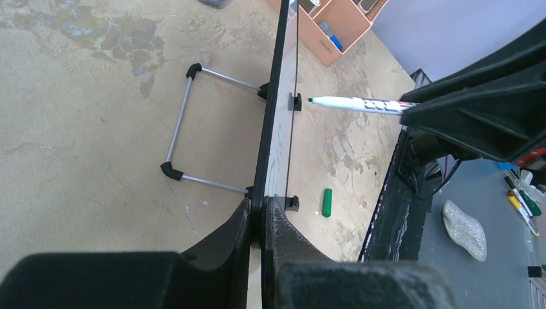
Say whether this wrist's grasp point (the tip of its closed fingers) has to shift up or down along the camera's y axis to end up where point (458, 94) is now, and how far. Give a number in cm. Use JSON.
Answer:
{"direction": "up", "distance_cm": 6.7}

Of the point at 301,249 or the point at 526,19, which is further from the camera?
the point at 526,19

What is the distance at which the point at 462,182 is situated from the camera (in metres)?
0.666

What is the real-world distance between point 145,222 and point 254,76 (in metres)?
0.256

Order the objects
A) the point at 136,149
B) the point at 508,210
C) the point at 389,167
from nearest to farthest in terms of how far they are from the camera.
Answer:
1. the point at 136,149
2. the point at 389,167
3. the point at 508,210

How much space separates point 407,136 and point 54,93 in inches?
23.50

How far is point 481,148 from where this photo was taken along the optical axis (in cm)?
20.0

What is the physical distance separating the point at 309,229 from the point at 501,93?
0.270m

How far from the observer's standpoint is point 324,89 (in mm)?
504

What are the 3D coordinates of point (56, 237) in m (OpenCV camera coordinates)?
(-0.187, 0.068, 0.232)

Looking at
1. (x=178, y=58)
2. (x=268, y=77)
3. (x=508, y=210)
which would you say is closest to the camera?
(x=178, y=58)

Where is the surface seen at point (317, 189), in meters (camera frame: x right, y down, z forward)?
(0.061, 0.048, 0.414)

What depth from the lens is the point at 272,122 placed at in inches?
5.99

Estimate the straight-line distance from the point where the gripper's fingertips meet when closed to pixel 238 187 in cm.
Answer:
19.5

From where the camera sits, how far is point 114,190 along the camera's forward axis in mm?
268

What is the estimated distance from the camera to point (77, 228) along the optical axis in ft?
0.794

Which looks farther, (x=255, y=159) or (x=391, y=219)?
(x=391, y=219)

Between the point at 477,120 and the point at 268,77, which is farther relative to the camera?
the point at 268,77

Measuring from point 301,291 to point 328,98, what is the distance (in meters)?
0.186

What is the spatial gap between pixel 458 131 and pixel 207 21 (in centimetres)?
35.9

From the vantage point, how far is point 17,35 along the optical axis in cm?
26.7

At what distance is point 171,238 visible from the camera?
281 millimetres

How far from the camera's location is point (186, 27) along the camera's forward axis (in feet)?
1.246

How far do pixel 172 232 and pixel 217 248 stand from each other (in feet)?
0.741

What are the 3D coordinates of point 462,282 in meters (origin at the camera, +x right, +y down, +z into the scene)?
(0.357, 0.240, 0.526)

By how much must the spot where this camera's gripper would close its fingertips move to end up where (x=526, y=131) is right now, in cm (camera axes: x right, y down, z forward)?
(17.4, -4.3, 3.5)

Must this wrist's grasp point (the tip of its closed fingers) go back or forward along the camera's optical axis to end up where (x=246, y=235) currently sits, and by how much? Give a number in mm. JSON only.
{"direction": "back", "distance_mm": 53}
